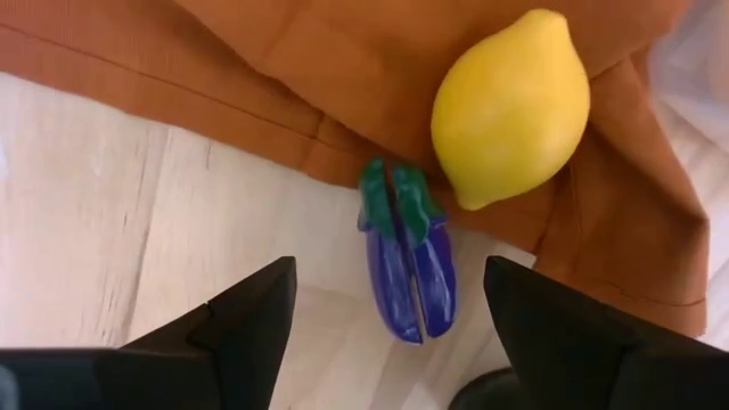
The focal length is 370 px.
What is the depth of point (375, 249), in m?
0.14
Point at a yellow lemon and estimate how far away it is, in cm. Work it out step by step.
Pixel: (513, 98)
Opposite edges: (480, 42), (544, 181)
Apparent size = sqrt((544 - 480)^2 + (181 - 42)^2) = 153 px
Physical size ≈ 4.6 cm
Depth = focal length * physical size / apparent size = 370 * 4.6 / 153 = 11.1 cm
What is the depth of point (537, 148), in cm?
10.6
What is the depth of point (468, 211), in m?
0.15
